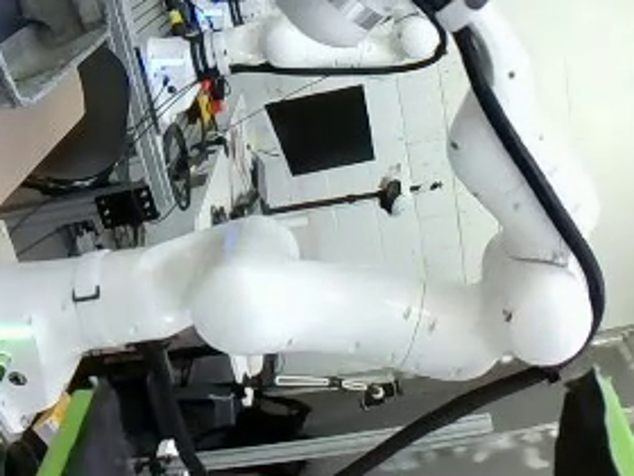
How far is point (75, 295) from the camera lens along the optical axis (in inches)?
35.44

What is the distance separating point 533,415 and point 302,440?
1.198 metres

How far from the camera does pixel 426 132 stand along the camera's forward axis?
147.35 inches

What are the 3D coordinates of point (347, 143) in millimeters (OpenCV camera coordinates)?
(116, -351, 3053)

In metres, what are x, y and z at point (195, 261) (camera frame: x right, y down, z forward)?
(-0.135, 0.027, 0.909)

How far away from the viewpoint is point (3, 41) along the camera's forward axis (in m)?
0.798

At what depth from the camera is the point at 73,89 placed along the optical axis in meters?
1.018

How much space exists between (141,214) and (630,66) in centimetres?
263.8

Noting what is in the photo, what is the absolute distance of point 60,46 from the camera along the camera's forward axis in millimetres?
863

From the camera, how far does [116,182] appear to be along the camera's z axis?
2018 millimetres

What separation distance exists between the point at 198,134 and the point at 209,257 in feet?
4.976

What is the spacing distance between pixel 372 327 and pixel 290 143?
2.235 m

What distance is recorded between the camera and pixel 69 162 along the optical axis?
1564mm

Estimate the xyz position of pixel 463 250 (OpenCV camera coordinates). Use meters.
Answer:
(0.734, 0.066, 4.072)

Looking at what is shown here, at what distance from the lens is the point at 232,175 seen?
256.7 centimetres

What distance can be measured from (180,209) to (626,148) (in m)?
2.549

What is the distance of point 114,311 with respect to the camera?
902 millimetres
